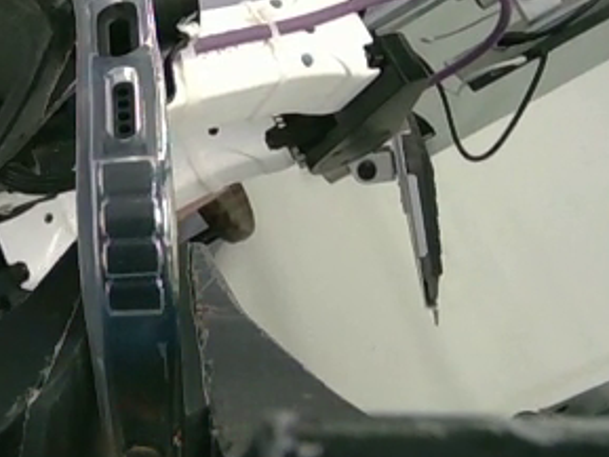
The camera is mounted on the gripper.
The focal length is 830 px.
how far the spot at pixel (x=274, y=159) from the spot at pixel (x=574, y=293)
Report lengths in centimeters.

~213.3 centimetres

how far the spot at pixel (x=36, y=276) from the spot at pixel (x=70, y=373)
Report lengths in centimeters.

~45.4 centimetres

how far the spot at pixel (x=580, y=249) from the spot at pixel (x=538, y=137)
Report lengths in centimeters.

~38.9 centimetres

